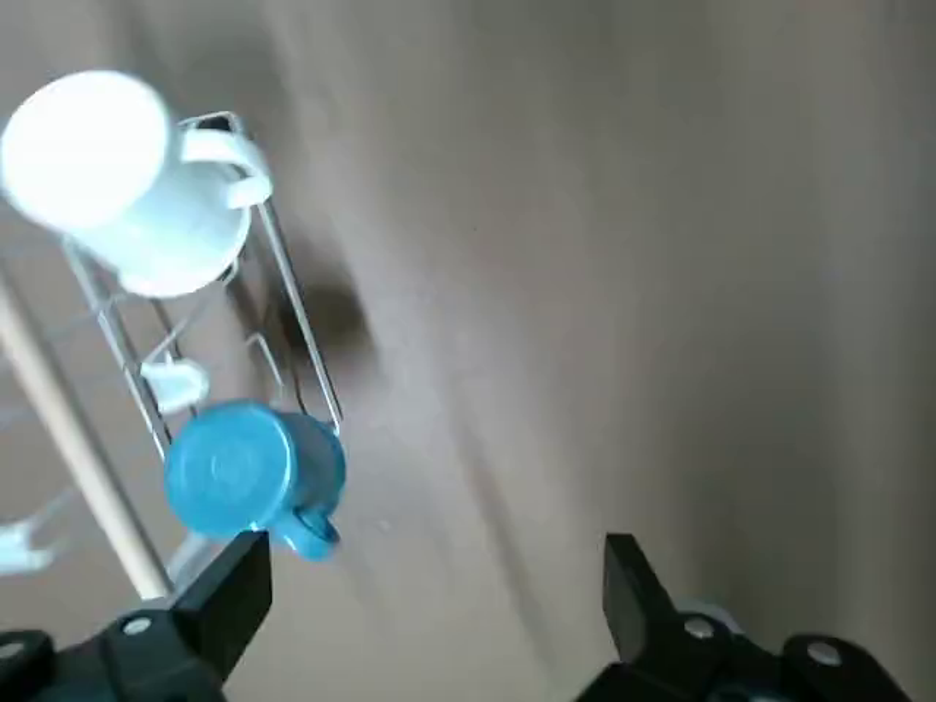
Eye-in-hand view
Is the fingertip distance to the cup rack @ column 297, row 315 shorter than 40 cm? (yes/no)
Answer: Yes
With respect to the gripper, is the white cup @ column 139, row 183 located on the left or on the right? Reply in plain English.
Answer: Pretty sure it's left.
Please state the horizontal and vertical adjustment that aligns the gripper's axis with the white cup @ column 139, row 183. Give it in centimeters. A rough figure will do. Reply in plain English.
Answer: Move 12 cm left and 11 cm up.
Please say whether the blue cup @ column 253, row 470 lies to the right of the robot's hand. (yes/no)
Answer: No
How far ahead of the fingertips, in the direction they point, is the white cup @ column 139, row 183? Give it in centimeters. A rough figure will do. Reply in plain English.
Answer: 7 cm.
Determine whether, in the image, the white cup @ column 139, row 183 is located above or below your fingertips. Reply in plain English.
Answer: The white cup @ column 139, row 183 appears above the fingertips in the image.
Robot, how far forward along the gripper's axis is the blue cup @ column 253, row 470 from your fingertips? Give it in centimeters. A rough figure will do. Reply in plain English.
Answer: 11 cm more.
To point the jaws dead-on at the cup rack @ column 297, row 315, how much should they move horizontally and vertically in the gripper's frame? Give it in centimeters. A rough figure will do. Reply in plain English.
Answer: The gripper should go 12 cm left and 5 cm up.
